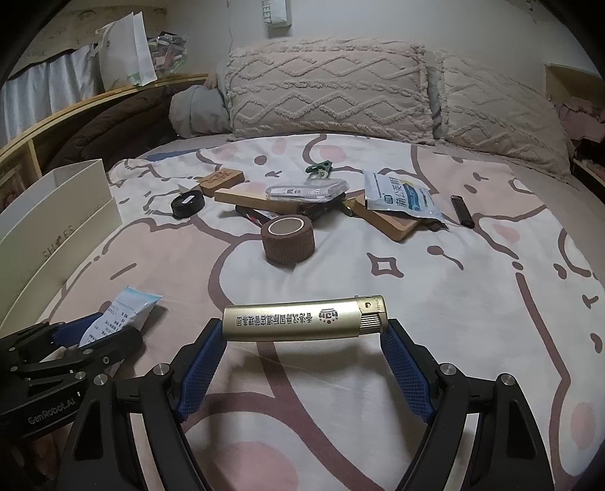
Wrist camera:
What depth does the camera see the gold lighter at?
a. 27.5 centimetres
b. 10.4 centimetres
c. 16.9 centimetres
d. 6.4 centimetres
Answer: b
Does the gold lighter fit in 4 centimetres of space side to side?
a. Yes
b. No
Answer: a
